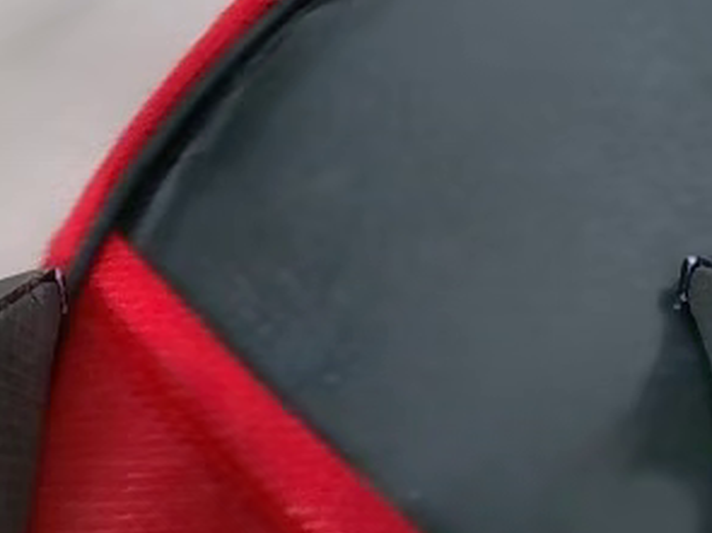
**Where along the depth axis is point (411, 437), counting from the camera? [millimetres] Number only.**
100

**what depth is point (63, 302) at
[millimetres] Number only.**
98

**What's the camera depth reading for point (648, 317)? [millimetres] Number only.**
107

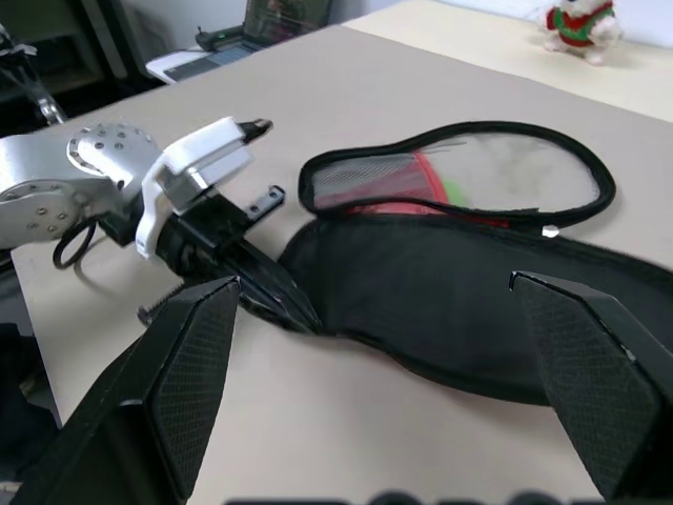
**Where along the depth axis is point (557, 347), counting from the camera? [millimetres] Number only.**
85

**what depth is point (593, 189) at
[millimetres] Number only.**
378

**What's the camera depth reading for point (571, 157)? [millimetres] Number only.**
419

